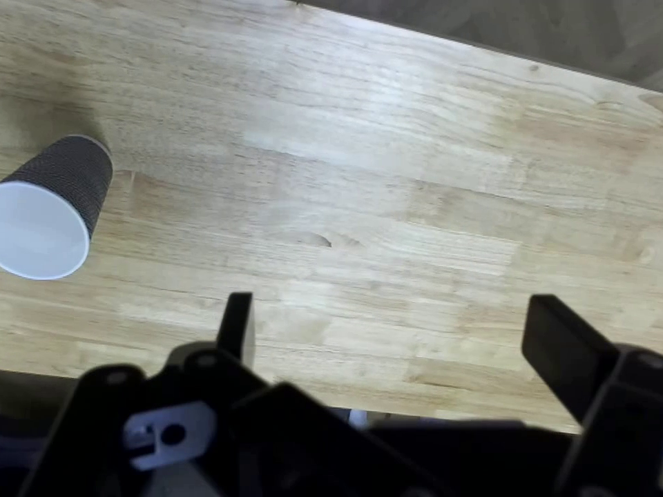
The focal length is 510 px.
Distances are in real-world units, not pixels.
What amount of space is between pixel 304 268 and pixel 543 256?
28.7cm

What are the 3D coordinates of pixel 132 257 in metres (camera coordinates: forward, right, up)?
(0.564, -0.227, -0.011)

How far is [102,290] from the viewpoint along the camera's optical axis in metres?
0.586

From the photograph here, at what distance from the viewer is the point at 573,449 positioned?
81mm

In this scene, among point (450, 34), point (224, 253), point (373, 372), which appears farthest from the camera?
point (450, 34)

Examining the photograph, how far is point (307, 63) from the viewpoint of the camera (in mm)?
466

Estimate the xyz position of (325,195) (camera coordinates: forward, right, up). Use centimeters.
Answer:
(54.5, -0.7, 5.7)

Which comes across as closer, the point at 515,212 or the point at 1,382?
the point at 515,212

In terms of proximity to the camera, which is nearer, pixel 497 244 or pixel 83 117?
pixel 83 117

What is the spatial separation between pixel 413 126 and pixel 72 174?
319mm

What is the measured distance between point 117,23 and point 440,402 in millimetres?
645

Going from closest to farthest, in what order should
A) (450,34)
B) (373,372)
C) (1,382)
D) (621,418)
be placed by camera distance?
(621,418)
(373,372)
(450,34)
(1,382)

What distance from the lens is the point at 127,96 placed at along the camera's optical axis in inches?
18.23

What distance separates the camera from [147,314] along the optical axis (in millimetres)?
612

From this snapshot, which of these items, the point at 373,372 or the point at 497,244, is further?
the point at 373,372

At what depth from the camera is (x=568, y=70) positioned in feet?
1.644

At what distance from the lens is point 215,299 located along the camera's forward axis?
610 millimetres

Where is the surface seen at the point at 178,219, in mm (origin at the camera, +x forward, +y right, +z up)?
(543, -167, 31)

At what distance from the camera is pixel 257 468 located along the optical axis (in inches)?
3.77

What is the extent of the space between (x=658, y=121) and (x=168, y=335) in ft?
1.972

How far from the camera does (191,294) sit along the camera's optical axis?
60.2 cm

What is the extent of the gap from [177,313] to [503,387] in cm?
48.3

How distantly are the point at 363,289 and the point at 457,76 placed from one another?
26.5cm
